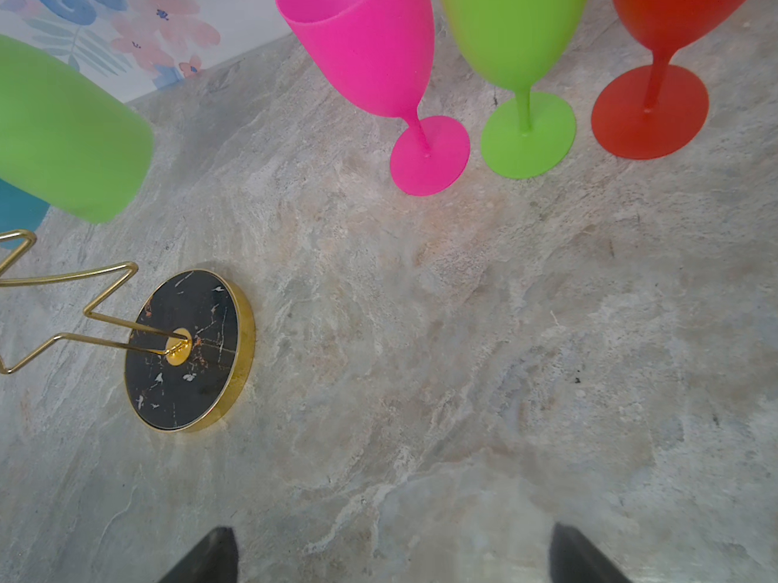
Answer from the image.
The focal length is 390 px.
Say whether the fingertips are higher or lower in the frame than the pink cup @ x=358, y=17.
lower
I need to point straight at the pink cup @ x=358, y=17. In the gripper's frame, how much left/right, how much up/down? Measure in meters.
left: 0.014 meters, up: 0.128 meters
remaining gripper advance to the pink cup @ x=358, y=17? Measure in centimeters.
18.5 centimeters
